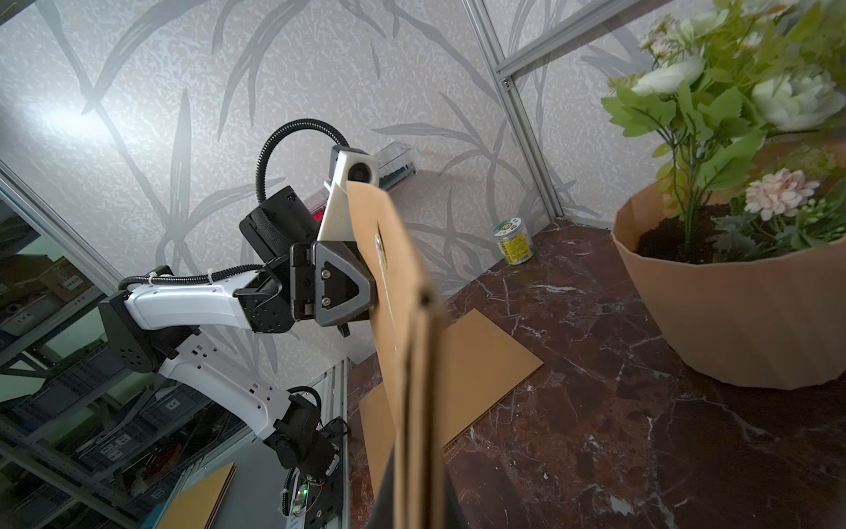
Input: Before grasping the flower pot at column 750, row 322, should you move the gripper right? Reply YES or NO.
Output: YES.
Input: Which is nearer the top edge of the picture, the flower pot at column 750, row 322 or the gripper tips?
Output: The flower pot at column 750, row 322 is closer to the top edge than the gripper tips.
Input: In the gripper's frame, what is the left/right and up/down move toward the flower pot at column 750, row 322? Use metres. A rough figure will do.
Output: Go 0.30 metres to the right and 0.07 metres down.
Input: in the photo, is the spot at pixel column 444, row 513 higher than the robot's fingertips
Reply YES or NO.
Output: NO.
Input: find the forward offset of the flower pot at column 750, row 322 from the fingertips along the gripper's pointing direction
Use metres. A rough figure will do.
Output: I'd say 0.16 metres.
